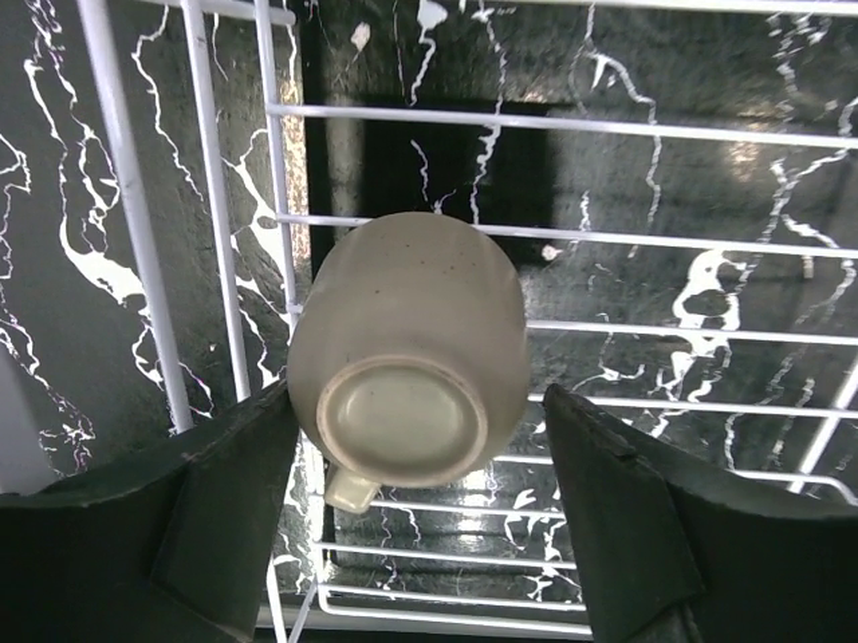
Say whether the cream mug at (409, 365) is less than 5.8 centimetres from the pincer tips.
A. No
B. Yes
B

